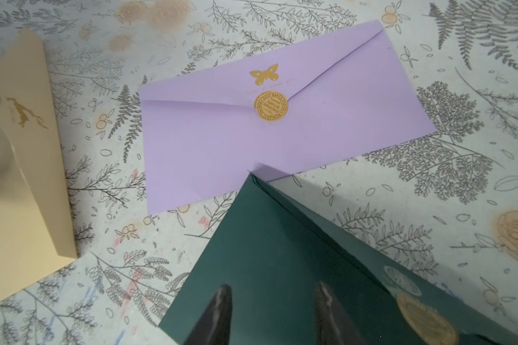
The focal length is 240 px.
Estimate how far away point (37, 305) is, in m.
0.162
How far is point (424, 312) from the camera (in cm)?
10.5
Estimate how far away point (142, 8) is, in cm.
24.6
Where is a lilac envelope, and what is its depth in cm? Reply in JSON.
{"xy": [266, 140], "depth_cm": 18.6}
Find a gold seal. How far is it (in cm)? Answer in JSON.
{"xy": [426, 325], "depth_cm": 9.8}
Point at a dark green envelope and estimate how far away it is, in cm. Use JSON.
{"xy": [286, 262], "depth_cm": 15.6}
